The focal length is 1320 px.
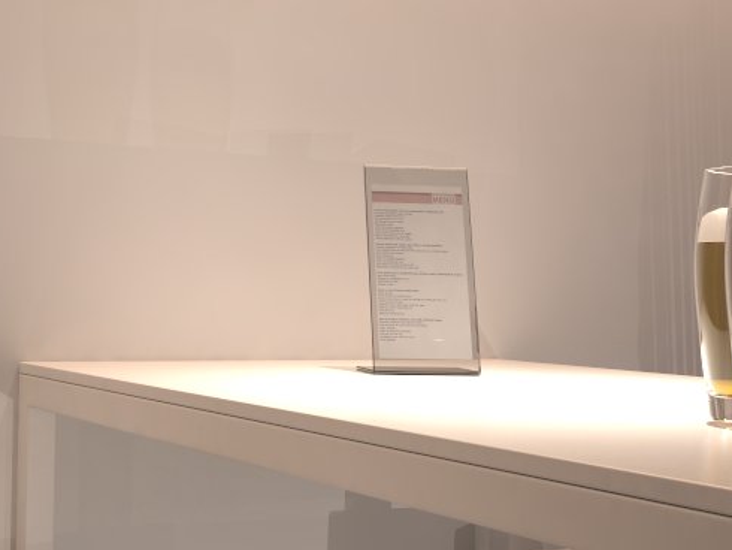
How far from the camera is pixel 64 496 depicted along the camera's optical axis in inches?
85.7

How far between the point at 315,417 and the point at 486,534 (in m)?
1.35

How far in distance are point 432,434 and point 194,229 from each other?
1.19 metres

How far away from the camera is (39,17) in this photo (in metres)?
2.15

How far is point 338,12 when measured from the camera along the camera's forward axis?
8.11 ft

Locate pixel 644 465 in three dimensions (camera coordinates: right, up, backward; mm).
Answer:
(209, -144, -1025)

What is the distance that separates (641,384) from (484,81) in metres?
0.88

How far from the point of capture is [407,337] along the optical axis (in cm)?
208

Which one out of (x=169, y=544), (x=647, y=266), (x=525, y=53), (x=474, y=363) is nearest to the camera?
(x=474, y=363)

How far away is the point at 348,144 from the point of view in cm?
249

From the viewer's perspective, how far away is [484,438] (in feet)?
3.86

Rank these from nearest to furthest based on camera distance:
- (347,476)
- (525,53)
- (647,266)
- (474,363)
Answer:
1. (347,476)
2. (474,363)
3. (525,53)
4. (647,266)

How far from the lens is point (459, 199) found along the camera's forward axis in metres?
2.17

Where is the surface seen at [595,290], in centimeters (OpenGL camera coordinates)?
(47, -3, -283)

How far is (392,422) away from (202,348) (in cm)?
106

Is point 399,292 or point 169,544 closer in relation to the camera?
point 399,292

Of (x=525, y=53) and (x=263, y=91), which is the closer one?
(x=263, y=91)

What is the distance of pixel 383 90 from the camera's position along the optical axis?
2.53 meters

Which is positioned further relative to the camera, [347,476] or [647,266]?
[647,266]

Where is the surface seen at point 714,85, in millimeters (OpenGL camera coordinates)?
(761, 414, -3017)

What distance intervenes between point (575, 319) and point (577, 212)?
219mm

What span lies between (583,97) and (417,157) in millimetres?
440

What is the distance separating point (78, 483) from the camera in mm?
2188
